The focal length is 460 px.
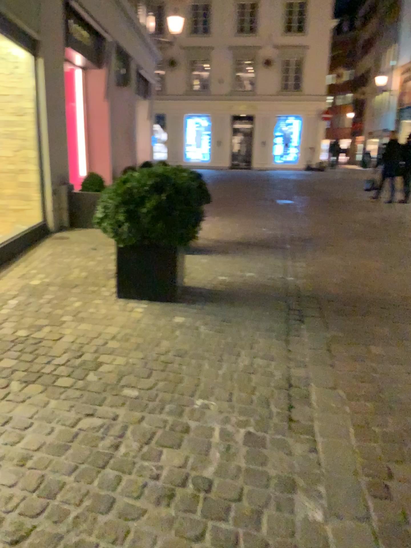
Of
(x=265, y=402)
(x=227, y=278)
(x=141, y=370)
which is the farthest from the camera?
(x=227, y=278)

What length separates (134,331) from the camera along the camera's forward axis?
9.95 ft

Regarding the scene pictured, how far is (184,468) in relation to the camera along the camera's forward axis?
5.88 feet

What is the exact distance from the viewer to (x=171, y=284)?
3.58m

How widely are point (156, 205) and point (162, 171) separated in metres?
0.43

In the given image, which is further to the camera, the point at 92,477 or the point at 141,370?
the point at 141,370

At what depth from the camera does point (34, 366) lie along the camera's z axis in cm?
250

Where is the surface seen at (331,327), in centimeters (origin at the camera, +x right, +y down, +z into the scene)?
(91, 42, 326)

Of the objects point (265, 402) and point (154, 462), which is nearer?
point (154, 462)

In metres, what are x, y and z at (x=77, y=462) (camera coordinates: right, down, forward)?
(-0.50, 0.75, 1.77)

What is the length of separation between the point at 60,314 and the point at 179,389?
1.29 meters

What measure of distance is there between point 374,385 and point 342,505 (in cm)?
96

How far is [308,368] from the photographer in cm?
268

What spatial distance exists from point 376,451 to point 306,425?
0.32 m

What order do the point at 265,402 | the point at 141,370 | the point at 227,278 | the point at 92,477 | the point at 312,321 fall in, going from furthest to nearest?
the point at 227,278
the point at 312,321
the point at 141,370
the point at 265,402
the point at 92,477

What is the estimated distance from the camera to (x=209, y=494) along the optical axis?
5.49ft

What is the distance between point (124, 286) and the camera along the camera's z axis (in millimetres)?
3643

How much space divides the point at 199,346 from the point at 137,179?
4.53 feet

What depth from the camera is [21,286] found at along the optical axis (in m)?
3.82

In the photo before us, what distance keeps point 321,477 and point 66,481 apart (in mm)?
975

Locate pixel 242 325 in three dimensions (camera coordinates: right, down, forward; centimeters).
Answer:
(27, 41, 327)

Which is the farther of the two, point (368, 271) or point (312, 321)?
point (368, 271)

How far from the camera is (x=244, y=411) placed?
2215 mm
